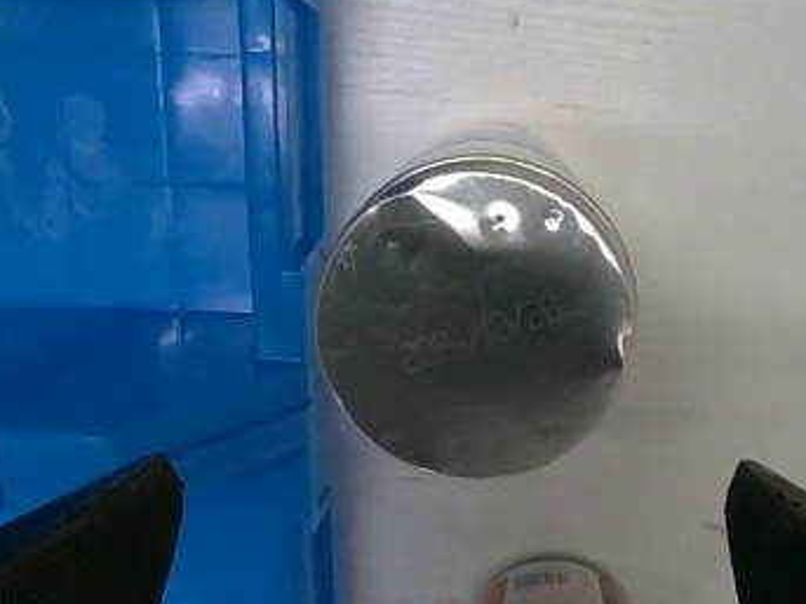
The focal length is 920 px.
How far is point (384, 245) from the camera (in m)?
0.16
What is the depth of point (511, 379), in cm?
16.3
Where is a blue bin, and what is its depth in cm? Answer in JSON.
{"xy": [31, 83], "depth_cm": 29.0}
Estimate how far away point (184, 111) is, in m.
0.29
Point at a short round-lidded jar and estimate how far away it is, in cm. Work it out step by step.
Location: (475, 304)
Edges: (357, 426), (598, 209)
Apparent span = sqrt((598 - 357)^2 + (426 - 209)^2) = 324 px
Physical span ≈ 5.8 cm
Depth = focal length * physical span / apparent span = 920 * 5.8 / 324 = 16.5 cm
